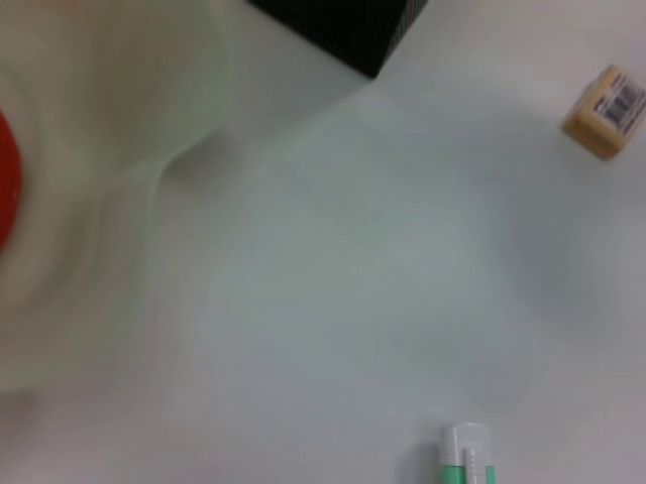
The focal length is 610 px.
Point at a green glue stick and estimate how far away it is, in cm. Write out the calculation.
Pixel: (467, 456)
Opposite edges: (441, 453), (492, 453)
Size in the image = 492 - 441 = 51 px
Actual size ≈ 1.6 cm
Distance = focal length · actual size / size in the image = 610 · 1.6 / 51 = 19.1 cm
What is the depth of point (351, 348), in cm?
20.6
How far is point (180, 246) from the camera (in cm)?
20.9
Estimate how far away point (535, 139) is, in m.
0.242
